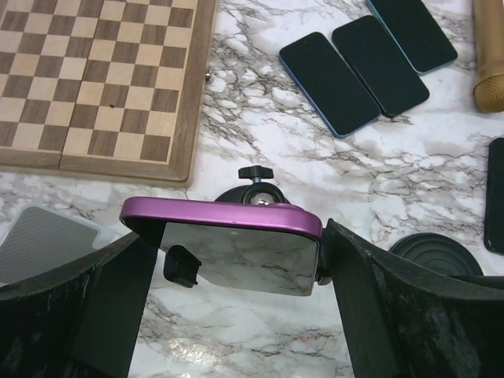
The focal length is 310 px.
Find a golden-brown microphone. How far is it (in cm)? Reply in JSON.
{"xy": [492, 90], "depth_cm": 37.3}
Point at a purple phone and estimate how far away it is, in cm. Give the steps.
Pixel: (250, 247)
Opposite edges: (133, 230), (317, 253)
Size in pixels = sqrt((317 - 133)**2 + (253 - 230)**2) = 185 px
Physical size ~ 7.3 cm
Depth = focal length * physical size / size in pixels = 310 * 7.3 / 185 = 12.2 cm
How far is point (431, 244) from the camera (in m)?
0.342
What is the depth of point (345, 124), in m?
0.385
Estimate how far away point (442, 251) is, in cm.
33.9
